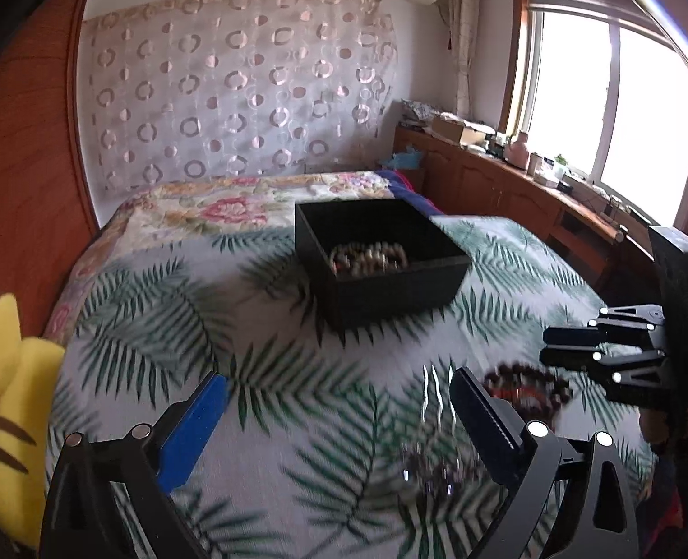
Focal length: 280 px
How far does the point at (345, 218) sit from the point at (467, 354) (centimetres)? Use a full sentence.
distance from the point at (467, 354) to the point at (345, 218) is roughly 18.4 centimeters
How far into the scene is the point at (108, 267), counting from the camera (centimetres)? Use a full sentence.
In this image, the depth of the point at (108, 267) is roughly 25.2 centimeters.
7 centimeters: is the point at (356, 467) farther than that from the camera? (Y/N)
Y
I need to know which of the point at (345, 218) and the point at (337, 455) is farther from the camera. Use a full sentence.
Of the point at (345, 218) and the point at (337, 455), the one with the larger depth is the point at (345, 218).
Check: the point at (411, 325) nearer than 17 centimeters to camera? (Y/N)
N
